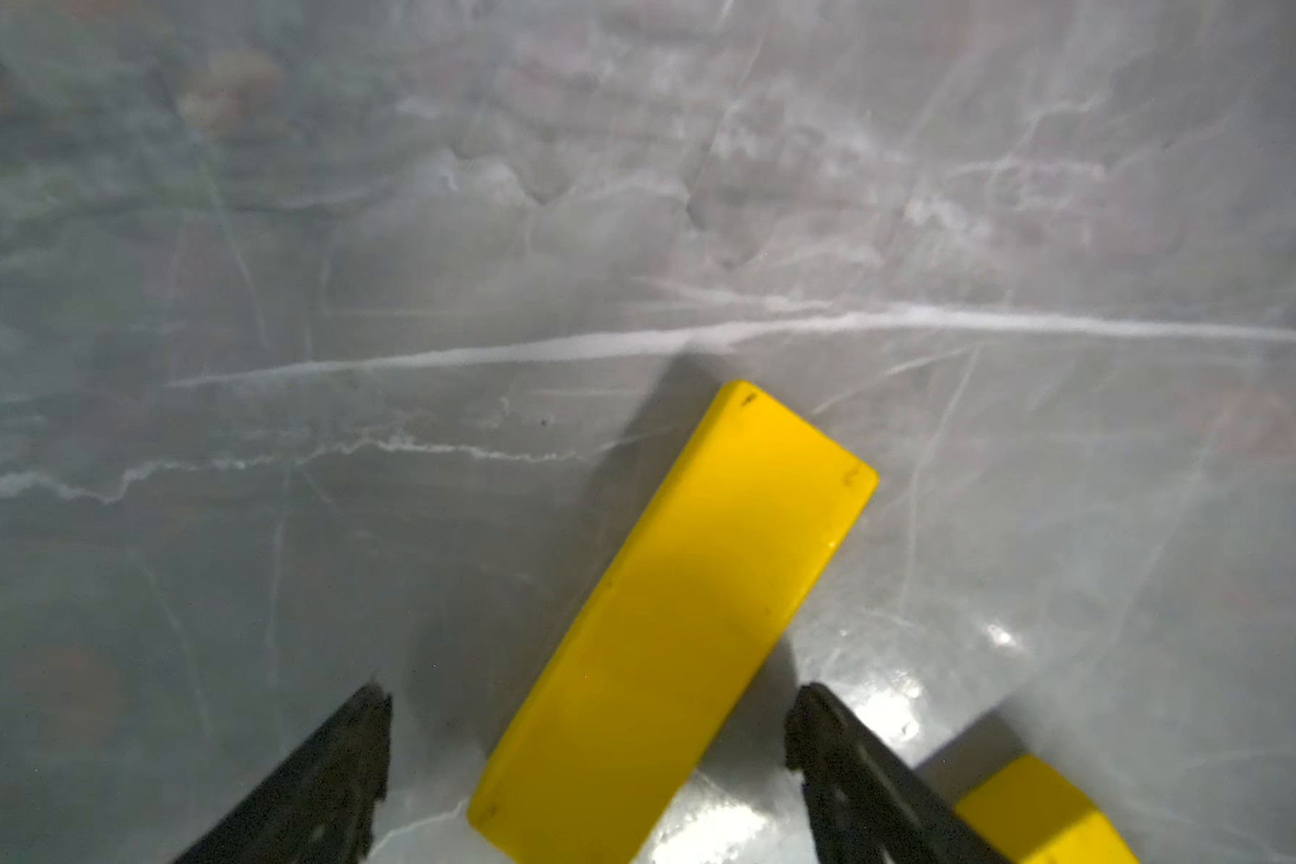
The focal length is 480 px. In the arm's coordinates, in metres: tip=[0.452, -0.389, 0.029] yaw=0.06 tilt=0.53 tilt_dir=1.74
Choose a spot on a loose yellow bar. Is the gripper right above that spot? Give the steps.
Loose yellow bar: pixel (681, 621)
Where the gripper would land: (601, 707)
Gap right in the image ≈ 0.015 m
Gap up in the image ≈ 0.018 m
Image right, in the arm's axes = (cos(yaw), sin(yaw)) = (cos(0.06), sin(0.06)) = (0.998, 0.060)
Image up, in the arm's axes = (-sin(yaw), cos(yaw)) = (-0.060, 0.998)
Move = gap right · image right + gap up · image up = 0.015 · (0.998, 0.060) + 0.018 · (-0.060, 0.998) = (0.014, 0.019) m
New position = tip + move = (0.452, -0.389) + (0.014, 0.019) = (0.466, -0.370) m
Distance to move = √(0.014² + 0.019²) = 0.024 m
Lined up (within 0.02 m)? 0.024 ≥ 0.02, so no
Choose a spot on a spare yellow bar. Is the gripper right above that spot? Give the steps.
Spare yellow bar: pixel (1040, 811)
Where the gripper would land: (601, 707)
Gap right in the image ≈ 0.079 m
Gap up in the image ≈ -0.015 m
Image right, in the arm's axes = (cos(yaw), sin(yaw)) = (cos(0.06), sin(0.06)) = (0.998, 0.060)
Image up, in the arm's axes = (-sin(yaw), cos(yaw)) = (-0.060, 0.998)
Move = gap right · image right + gap up · image up = 0.079 · (0.998, 0.060) + (-0.015) · (-0.060, 0.998) = (0.080, -0.010) m
New position = tip + move = (0.452, -0.389) + (0.080, -0.010) = (0.532, -0.399) m
Distance to move = √(0.080² + (-0.010)²) = 0.081 m
Lined up (within 0.02 m)? 0.081 ≥ 0.02, so no
